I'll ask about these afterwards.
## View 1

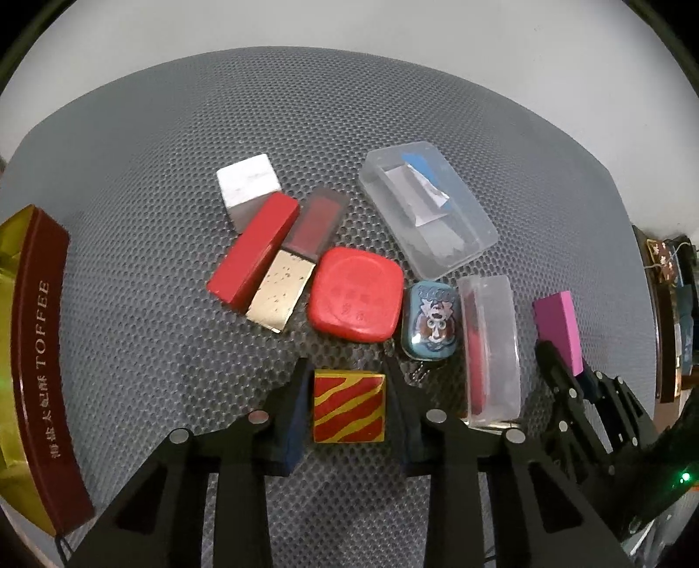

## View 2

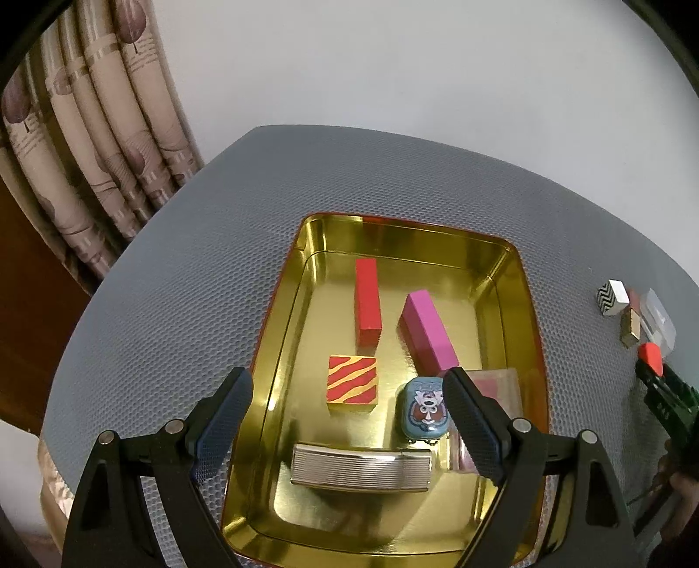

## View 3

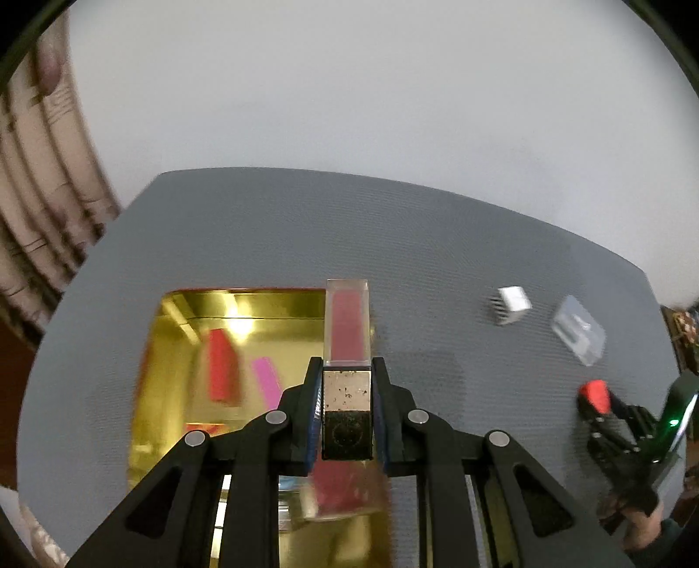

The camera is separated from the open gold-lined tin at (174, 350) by 7.4 inches.
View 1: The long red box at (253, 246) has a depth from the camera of 5.3 inches.
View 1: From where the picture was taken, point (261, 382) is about 5.6 inches away.
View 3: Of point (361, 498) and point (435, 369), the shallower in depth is point (361, 498).
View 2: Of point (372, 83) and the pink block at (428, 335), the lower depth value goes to the pink block at (428, 335).
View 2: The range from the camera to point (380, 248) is 8.0 inches.
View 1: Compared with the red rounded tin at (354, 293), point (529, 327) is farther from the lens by 1.6 inches.
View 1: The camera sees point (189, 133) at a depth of 6.8 inches.
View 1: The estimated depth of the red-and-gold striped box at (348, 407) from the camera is 4.3 inches.
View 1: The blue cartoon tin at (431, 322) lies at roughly 6.0 inches from the camera.
